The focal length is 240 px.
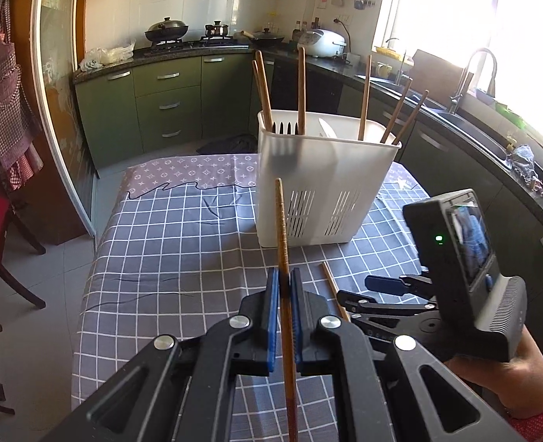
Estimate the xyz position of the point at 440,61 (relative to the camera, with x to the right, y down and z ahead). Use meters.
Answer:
(0.955, -0.912, 0.884)

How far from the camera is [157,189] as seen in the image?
37.3 cm

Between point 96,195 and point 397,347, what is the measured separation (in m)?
1.826

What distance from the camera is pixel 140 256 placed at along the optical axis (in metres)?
0.279

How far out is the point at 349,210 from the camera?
0.275m

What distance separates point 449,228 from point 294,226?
0.190 metres

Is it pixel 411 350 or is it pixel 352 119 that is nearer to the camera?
pixel 411 350

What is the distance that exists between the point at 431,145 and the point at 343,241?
2.265 feet

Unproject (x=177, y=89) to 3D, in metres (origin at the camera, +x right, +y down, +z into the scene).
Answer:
(-0.658, -0.894, 1.373)

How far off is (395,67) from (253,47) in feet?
3.367

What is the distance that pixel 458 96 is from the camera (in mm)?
797

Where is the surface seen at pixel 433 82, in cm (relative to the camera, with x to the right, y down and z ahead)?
(89.9, -77.5, 95.0)

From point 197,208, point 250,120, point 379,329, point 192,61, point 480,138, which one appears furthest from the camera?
point 250,120

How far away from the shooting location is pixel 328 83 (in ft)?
3.370

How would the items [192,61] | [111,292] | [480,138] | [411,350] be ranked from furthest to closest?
1. [192,61]
2. [480,138]
3. [111,292]
4. [411,350]

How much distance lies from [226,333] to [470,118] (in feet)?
4.795

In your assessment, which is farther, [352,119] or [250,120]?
[250,120]

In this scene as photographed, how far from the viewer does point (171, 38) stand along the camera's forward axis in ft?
4.031

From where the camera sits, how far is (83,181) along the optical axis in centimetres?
113.3

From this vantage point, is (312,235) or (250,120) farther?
(250,120)

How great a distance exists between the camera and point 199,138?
5.802 feet

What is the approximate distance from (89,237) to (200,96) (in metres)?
1.205

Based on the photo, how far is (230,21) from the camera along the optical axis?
1560 millimetres
